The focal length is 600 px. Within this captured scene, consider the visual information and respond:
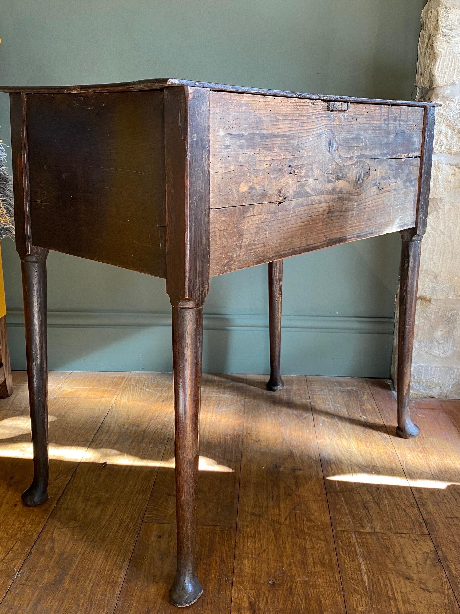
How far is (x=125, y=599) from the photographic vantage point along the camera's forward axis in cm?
96

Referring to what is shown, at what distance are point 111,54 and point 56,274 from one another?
65 cm

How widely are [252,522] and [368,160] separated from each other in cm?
73

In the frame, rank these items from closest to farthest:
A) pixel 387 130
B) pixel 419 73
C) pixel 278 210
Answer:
pixel 278 210 < pixel 387 130 < pixel 419 73

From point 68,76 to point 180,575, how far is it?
52.2 inches

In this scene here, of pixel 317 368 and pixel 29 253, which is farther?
pixel 317 368

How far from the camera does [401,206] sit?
1282 mm

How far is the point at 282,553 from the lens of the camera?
1.07 meters

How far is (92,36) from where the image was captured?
1.62m

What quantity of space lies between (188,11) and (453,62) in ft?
2.33

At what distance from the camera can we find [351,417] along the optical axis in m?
1.57

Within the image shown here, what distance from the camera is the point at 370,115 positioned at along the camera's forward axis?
1109mm

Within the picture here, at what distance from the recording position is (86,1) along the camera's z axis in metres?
1.60

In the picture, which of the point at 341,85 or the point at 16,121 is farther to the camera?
the point at 341,85

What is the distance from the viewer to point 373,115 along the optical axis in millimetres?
1117

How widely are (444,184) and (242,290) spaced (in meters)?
0.63

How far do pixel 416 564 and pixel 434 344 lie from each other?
0.73 metres

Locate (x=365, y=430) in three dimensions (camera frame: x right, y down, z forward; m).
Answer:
(0.34, 0.31, 1.51)

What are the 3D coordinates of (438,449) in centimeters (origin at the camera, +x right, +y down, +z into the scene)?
(50, 34, 143)

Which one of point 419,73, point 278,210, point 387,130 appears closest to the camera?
point 278,210

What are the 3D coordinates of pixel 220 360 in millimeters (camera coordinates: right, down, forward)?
(-30, 161, 1830)

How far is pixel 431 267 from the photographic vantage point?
1.59 metres

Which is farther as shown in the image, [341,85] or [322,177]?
[341,85]
